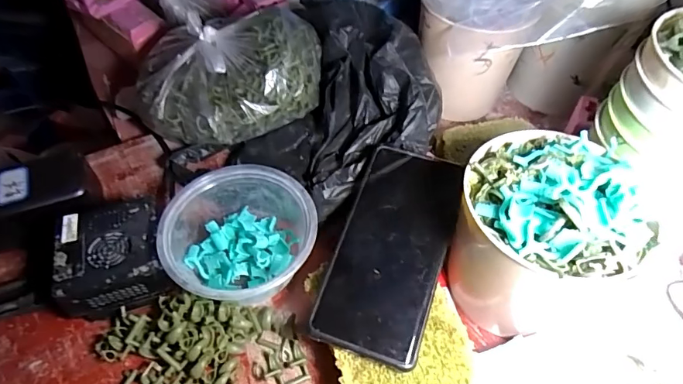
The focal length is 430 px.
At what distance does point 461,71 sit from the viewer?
42.8 centimetres

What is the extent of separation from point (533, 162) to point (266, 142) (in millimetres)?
247

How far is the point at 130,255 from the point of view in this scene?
323 millimetres

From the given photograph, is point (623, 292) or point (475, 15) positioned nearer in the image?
point (623, 292)

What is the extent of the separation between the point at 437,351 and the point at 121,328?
22.9 cm

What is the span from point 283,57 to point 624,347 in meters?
0.363

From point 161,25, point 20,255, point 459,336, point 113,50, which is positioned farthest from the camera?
point 113,50

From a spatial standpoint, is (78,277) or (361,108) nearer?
(78,277)

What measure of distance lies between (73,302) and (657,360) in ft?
1.413

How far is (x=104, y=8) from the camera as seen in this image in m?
0.524

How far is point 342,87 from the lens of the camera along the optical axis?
16.33 inches

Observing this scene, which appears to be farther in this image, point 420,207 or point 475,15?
point 475,15

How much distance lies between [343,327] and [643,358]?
0.754 feet

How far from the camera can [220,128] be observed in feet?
1.323

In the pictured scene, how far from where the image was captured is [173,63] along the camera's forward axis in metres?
0.428

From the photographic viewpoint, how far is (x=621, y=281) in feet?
1.135

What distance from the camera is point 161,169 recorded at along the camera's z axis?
43.8 centimetres

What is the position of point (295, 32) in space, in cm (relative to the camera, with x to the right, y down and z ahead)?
(-4.4, -15.2, 41.3)

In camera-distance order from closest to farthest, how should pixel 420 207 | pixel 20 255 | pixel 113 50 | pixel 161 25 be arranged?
pixel 420 207, pixel 20 255, pixel 161 25, pixel 113 50

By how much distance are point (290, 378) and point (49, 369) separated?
0.581 ft

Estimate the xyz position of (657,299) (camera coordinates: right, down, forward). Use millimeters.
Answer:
(252, 86, 350)

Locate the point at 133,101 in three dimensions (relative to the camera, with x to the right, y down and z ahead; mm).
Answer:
(-238, -103, 492)

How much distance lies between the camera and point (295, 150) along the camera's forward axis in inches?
15.98
